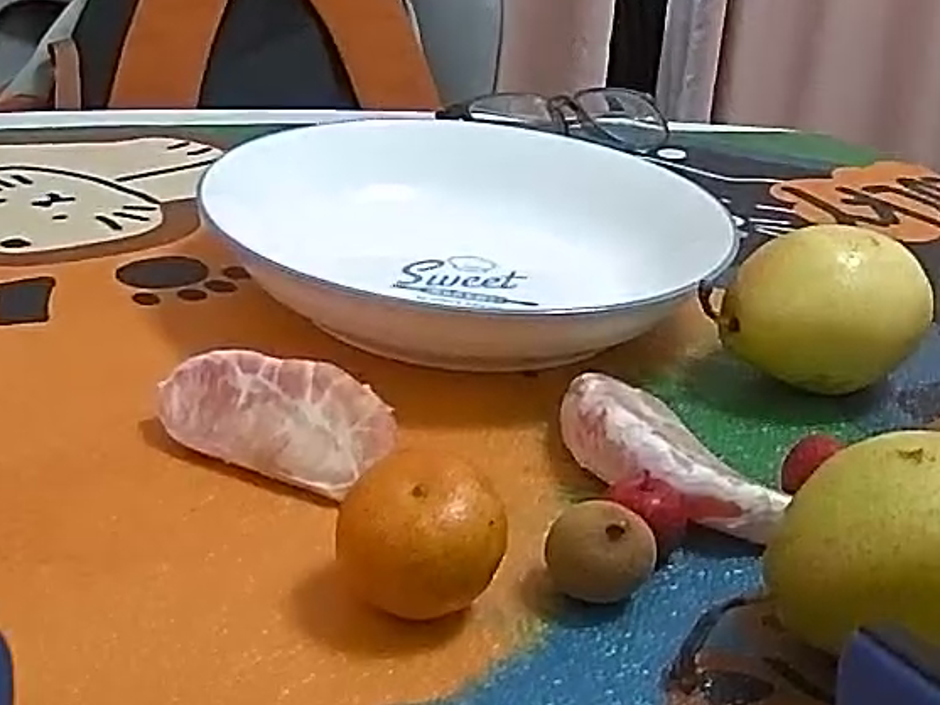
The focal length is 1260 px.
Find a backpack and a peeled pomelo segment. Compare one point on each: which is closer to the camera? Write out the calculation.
Backpack: at (233, 17), depth ≈ 94.9 cm
Peeled pomelo segment: at (297, 420), depth ≈ 36.5 cm
Comparison: 36.5 < 94.9
Closer to the camera: peeled pomelo segment
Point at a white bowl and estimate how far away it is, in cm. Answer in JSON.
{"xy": [466, 247], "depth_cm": 52.0}
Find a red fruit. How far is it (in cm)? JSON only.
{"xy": [645, 498], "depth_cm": 33.5}
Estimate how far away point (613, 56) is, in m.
1.97
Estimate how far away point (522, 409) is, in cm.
41.6
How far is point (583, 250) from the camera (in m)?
0.52
